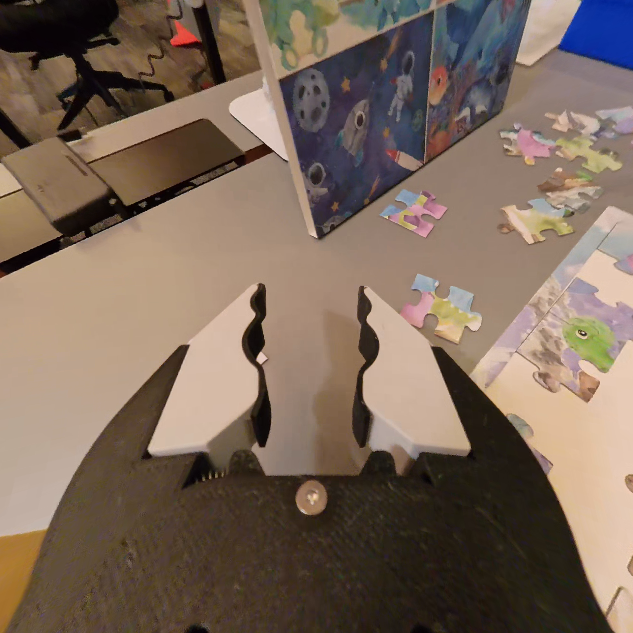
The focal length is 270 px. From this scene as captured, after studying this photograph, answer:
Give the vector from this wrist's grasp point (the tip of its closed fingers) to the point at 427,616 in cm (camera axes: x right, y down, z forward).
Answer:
(1.6, 5.7, -11.5)

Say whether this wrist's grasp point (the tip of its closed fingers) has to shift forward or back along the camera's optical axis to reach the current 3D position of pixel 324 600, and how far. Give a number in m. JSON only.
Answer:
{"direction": "back", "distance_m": 0.114}

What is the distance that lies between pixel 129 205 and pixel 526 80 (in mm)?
514

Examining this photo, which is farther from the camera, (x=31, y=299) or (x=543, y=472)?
(x=31, y=299)

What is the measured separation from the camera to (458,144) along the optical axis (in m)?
0.294

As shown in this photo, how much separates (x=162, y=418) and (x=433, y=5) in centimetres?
30.9

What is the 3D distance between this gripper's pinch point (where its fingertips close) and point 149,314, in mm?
142

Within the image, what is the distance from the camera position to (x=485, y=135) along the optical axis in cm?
30.1

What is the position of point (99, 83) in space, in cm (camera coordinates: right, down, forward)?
(-118.6, -127.3, 145.4)

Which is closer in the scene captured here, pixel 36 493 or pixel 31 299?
pixel 36 493

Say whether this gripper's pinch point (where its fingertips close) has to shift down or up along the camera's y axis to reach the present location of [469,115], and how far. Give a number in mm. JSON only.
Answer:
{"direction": "up", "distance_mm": 200}

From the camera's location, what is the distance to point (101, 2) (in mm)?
1251

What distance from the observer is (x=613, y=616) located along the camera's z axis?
12.4cm

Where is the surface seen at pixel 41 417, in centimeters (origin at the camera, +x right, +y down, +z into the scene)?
(-18.0, 6.6, 17.4)

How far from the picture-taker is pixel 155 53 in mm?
2050

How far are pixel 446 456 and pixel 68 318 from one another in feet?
0.880

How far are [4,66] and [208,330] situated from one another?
11.708 feet

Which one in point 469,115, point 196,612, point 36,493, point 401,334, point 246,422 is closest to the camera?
point 196,612

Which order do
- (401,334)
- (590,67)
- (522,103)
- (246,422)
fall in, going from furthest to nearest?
1. (590,67)
2. (522,103)
3. (401,334)
4. (246,422)

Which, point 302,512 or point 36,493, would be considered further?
point 36,493

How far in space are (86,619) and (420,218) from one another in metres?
0.277

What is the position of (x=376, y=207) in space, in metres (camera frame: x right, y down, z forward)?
(0.058, -0.104, 0.254)

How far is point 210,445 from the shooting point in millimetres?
62

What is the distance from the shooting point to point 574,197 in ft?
0.826

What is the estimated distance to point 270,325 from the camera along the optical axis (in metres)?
0.200

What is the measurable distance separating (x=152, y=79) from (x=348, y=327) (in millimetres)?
2634

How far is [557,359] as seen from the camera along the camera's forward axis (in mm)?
181
